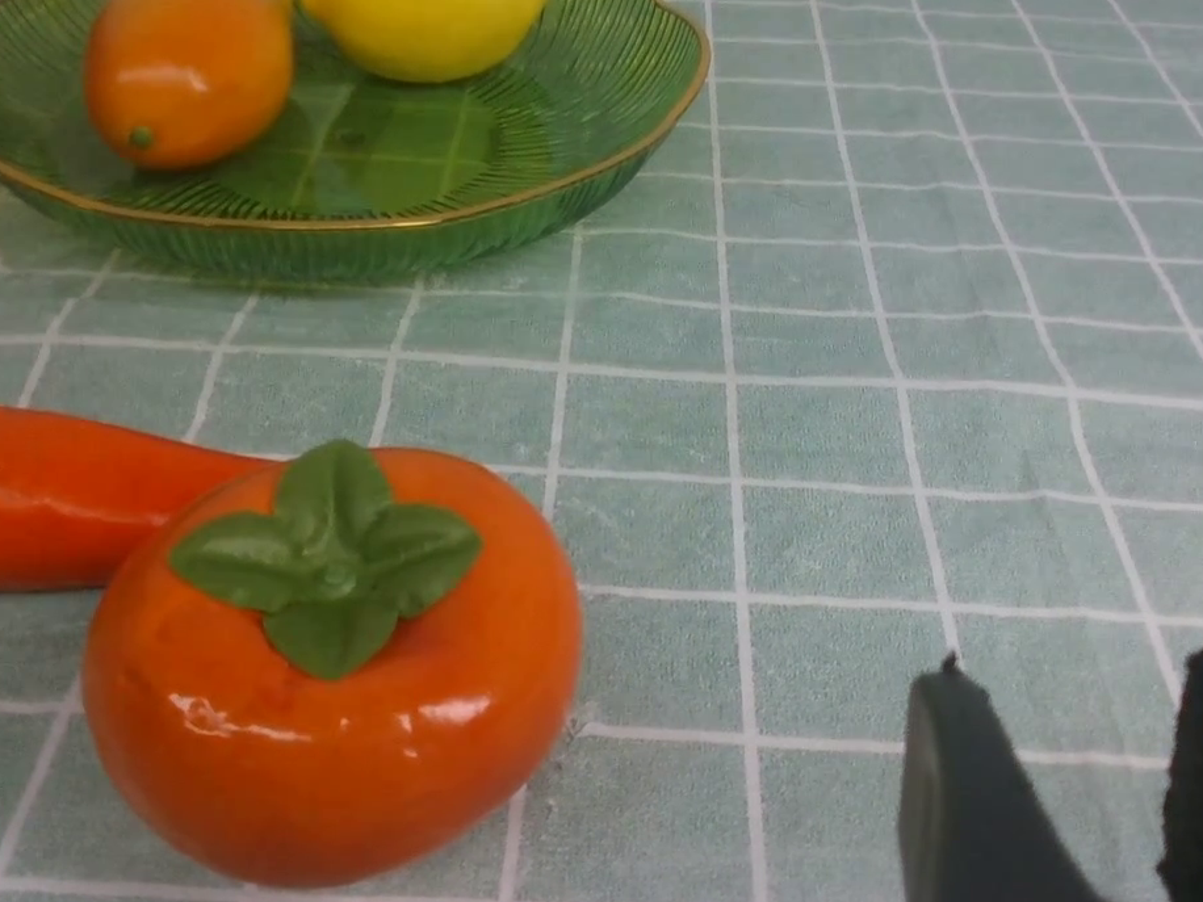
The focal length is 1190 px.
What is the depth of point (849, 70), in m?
0.494
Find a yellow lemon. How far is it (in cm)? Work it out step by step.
Pixel: (426, 29)
Opposite edges: (327, 31), (527, 31)
Size in the image = 527 − 327 = 200 px
Actual size ≈ 7.4 cm
Distance = focal length × actual size / size in the image = 1190 × 7.4 / 200 = 44.0 cm
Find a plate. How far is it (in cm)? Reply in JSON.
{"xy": [402, 177], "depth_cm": 41.5}
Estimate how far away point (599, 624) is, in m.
0.277
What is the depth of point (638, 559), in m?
0.292
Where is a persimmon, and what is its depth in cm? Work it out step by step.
Pixel: (332, 646)
Opposite edges: (98, 752), (572, 577)
Size in the image = √((572 − 98)² + (752 − 577)²) = 505 px
Actual size ≈ 8.7 cm
Distance = focal length × actual size / size in the image = 1190 × 8.7 / 505 = 20.5 cm
